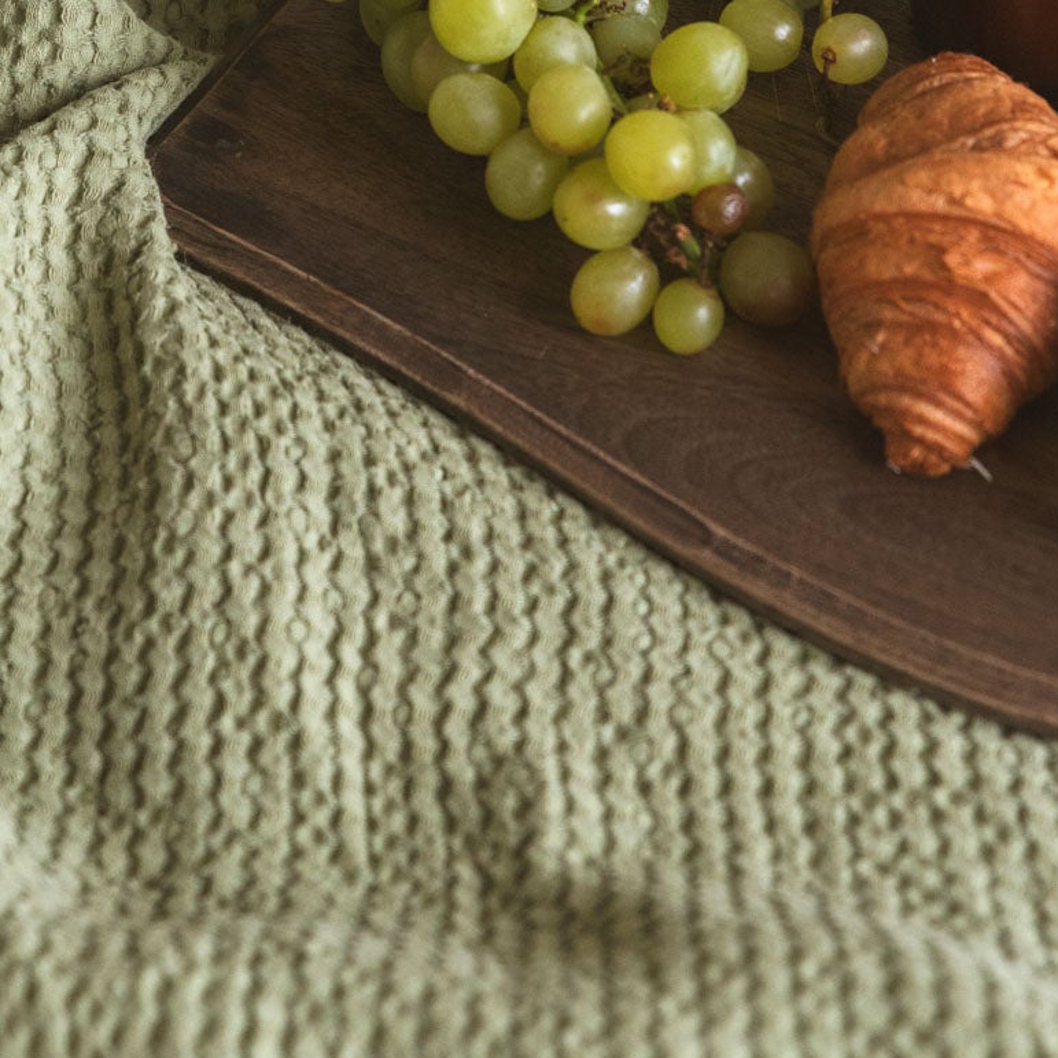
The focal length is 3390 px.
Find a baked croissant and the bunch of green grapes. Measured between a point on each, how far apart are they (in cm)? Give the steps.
Baked croissant: pixel (958, 254), depth ≈ 79.7 cm
Bunch of green grapes: pixel (563, 40), depth ≈ 85.1 cm
Offset across the image ≈ 10.3 cm
Depth offset = 85.1 - 79.7 = 5.4 cm
Total distance = √(offset across the image² + depth offset²) = √(10.3² + 5.4²) = 11.6 cm
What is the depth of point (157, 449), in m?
0.841
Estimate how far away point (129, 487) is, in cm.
84.5
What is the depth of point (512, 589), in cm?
81.0
